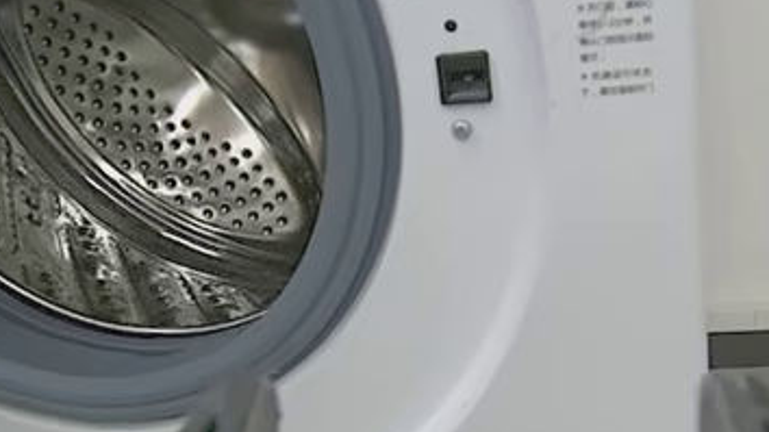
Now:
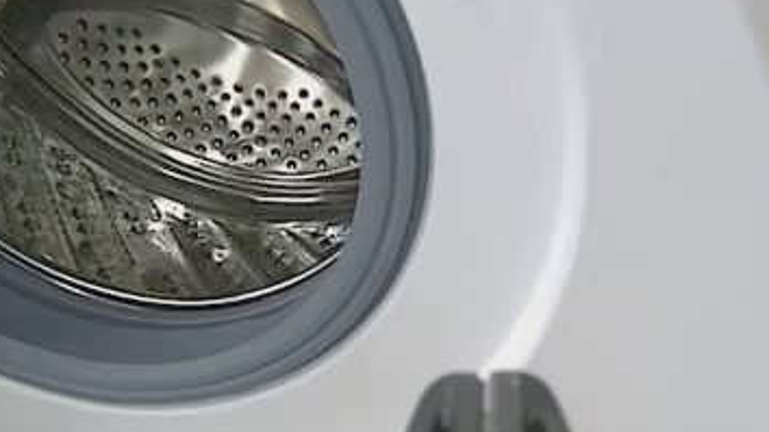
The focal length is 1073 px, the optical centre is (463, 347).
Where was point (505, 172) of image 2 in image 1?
[435, 311]
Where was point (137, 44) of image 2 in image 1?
[105, 45]
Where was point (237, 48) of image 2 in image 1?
[199, 86]
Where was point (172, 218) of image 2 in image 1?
[71, 220]
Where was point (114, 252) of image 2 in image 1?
[2, 232]
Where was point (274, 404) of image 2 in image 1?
out of view
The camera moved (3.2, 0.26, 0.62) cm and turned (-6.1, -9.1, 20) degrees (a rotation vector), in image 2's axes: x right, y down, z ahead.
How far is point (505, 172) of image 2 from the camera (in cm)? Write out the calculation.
In image 1: (435, 311)
Lens distortion: small
Corrected for the turn = (435, 311) rotated by (6.1, 9.1, -20) degrees = (573, 179)
Shift in x = 573 - 505 = 68 px
Pixels from centre = 573 - 463 = 110 px
Depth = (focal length * move right - pixels from centre * move ahead) / shift = (1073 * 3.2 - 110 * 0.62) / 68 = (3433.6 - 68.2) / 68 = 3365.4 / 68 = 49.5 cm
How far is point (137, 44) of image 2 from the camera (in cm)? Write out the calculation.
In image 1: (105, 45)
Lens distortion: small
Corrected for the turn = (105, 45) rotated by (6.1, 9.1, -20) degrees = (177, 48)
Shift in x = 177 - 137 = 40 px
Pixels from centre = 177 - 463 = -286 px
Depth = (focal length * move right - pixels from centre * move ahead) / shift = (1073 * 3.2 - (-286) * 0.62) / 40 = (3433.6 - (-177.32)) / 40 = 3610.92 / 40 = 90.3 cm
